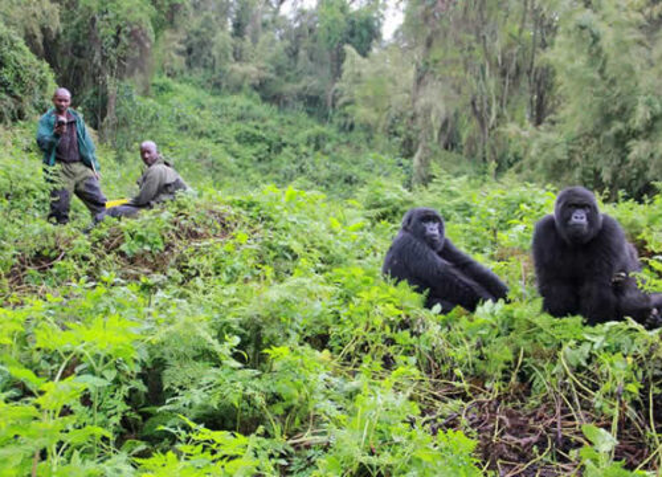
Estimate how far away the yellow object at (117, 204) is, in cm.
677.0
